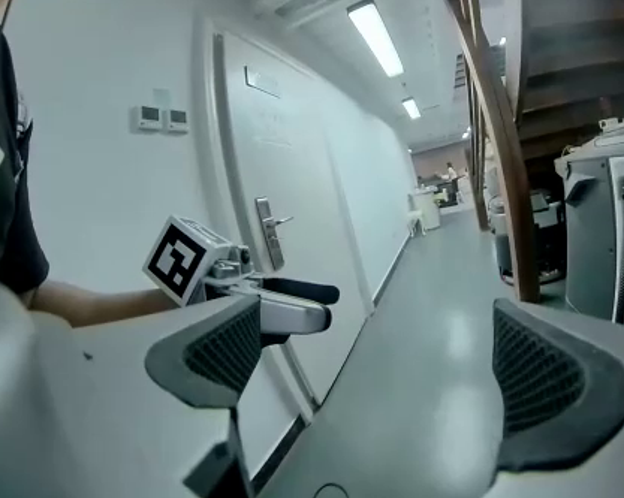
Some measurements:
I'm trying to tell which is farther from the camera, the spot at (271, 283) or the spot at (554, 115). spot at (554, 115)
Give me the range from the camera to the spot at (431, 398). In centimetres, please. 99.0
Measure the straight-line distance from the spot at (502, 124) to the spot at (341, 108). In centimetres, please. 151.4
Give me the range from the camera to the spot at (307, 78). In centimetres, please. 146.9
